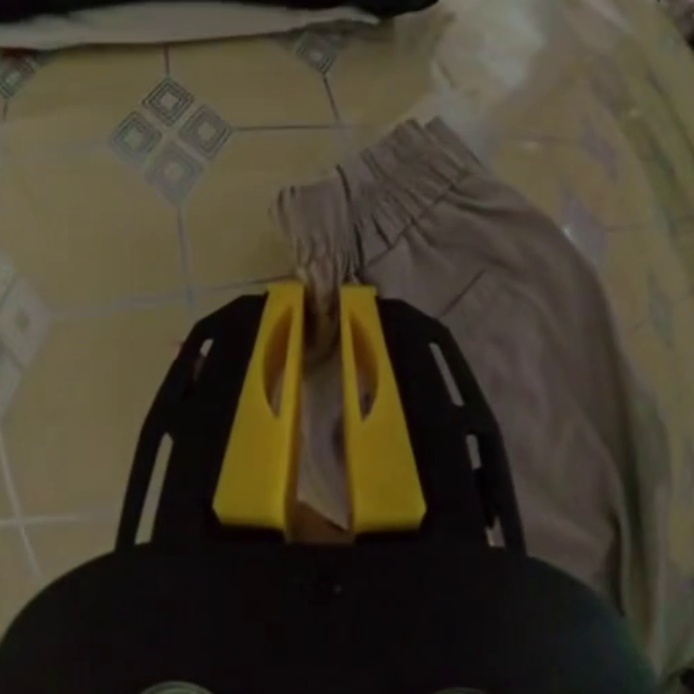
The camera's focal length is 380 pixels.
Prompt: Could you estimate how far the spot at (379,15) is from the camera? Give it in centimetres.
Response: Around 21.7 centimetres.

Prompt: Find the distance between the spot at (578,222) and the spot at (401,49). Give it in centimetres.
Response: It comes to 22.1 centimetres.

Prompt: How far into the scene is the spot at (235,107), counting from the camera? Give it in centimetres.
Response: Roughly 19.7 centimetres from the viewpoint.

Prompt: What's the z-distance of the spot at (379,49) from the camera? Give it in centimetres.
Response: Looks like 24.1 centimetres.

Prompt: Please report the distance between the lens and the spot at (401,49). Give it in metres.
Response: Close to 0.249 metres.

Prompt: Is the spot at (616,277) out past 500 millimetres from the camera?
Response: no

